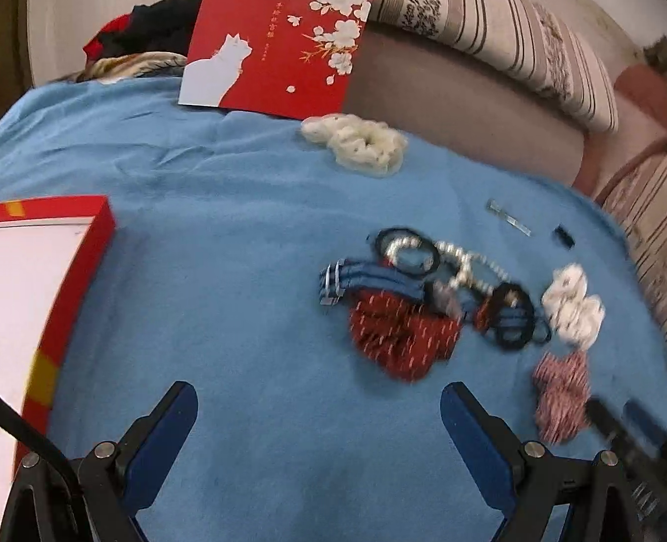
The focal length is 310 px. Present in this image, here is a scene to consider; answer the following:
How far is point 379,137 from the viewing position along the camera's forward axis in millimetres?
334

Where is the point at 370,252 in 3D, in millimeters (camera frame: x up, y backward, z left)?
(15, -245, -30)

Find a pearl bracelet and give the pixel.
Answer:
[463,267]

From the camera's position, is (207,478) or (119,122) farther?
(119,122)

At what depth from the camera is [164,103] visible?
35.6cm

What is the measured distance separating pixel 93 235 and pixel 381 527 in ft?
0.835

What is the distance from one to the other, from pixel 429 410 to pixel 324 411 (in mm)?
68

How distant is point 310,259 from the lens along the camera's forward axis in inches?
8.83

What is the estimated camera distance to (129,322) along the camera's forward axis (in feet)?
0.520

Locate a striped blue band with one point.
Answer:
(362,279)

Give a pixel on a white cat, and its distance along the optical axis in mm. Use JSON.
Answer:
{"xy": [223, 70], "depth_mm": 338}

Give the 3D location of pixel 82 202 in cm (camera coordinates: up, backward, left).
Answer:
(6.0, -17.6, 19.6)

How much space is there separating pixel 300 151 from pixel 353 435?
0.938 ft

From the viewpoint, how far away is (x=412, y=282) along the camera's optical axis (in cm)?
20.4

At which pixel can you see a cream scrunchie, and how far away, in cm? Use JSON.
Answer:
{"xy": [362, 143], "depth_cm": 32.4}

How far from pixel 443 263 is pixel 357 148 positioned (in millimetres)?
161

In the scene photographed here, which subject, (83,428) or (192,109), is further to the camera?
(192,109)

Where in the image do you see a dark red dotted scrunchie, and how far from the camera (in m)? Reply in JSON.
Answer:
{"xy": [402, 336], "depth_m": 0.176}

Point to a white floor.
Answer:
(0, 305)

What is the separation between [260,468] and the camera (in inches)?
5.01

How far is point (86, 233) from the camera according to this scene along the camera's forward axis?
5.91 inches

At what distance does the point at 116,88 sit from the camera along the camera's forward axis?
1.147 ft

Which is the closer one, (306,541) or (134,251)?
(306,541)
